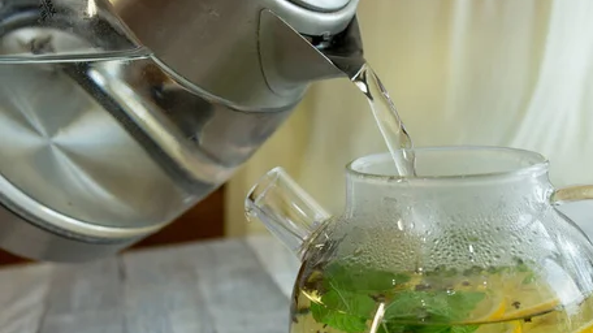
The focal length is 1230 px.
How far from the camera would you say the teapot neck opening at (451, 176) is? Use millimeters. Roughly 496 mm.
Looking at this picture, how long is the teapot neck opening at (451, 176)? Use millimeters. Best guess, 82 mm.
Measure the straight-line distance from the teapot rim at (510, 172) to the glass teapot at (457, 311). Use millimeters. roughly 60 mm
What's the span of the teapot rim along its longest direction? Use millimeters. close to 88 mm
